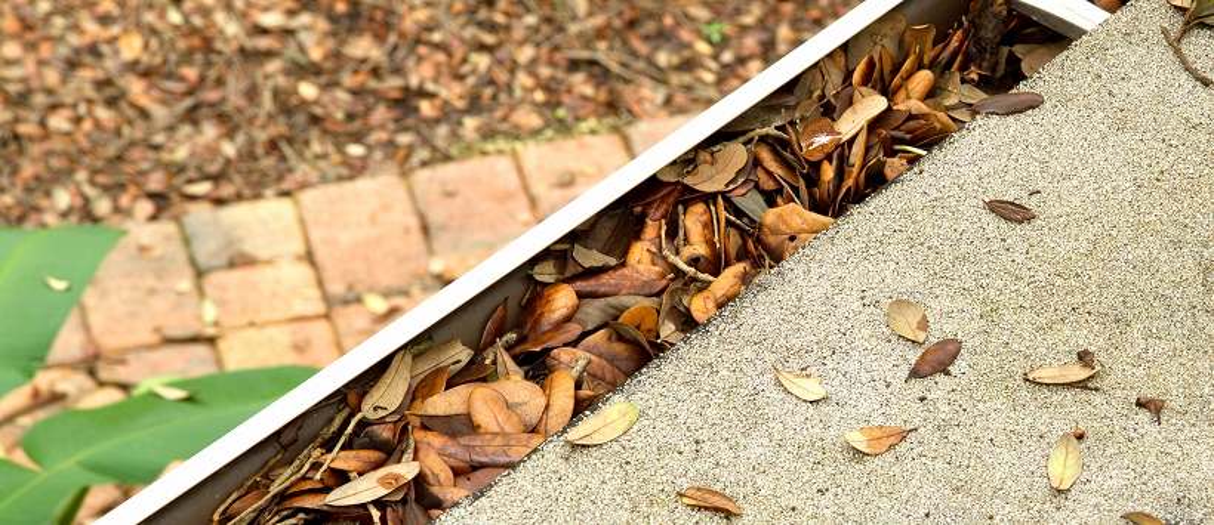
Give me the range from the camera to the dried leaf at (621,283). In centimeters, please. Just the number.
124.4

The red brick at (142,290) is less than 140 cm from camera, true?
No

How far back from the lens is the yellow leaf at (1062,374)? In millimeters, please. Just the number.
1148

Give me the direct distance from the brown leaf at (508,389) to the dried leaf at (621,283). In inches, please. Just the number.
4.9

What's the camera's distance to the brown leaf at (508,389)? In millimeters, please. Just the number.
1180

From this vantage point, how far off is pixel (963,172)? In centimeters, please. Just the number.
125.7

